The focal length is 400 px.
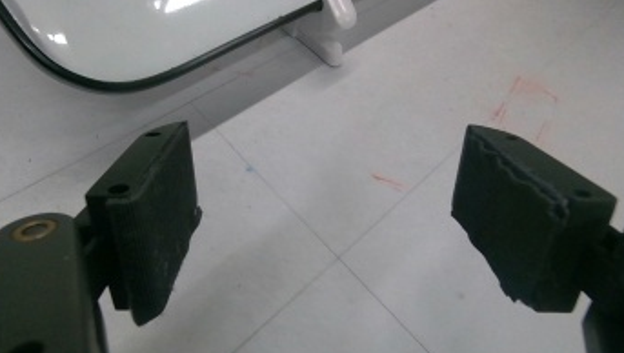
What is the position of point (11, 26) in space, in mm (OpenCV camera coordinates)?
(-87, -44, 113)

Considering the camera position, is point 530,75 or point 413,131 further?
point 530,75

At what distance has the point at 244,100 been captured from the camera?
17.9cm

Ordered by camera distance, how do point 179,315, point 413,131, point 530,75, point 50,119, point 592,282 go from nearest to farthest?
point 592,282 → point 179,315 → point 50,119 → point 413,131 → point 530,75

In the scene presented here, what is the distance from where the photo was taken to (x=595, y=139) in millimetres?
209

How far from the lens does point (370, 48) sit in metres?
0.21

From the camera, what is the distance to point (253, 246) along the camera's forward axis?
0.14 m

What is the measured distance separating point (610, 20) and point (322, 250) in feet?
0.89

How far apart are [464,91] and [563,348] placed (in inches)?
4.97

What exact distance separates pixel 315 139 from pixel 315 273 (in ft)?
0.20

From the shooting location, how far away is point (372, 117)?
18.8 cm

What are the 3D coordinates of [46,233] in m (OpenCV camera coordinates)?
(-0.048, 0.010, 0.070)

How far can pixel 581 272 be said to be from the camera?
7.8 cm

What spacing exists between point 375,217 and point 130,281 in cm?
10.4

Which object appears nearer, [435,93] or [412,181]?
[412,181]

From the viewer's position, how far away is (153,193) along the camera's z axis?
0.08m

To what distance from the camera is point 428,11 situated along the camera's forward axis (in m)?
0.24

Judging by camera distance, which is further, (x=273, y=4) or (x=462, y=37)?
(x=462, y=37)

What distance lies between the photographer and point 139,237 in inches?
2.91

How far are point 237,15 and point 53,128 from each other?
86 mm

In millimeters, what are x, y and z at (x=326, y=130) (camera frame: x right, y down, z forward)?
(6, -21, 179)

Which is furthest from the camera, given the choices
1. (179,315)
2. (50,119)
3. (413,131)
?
(413,131)

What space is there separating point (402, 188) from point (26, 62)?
0.565 feet
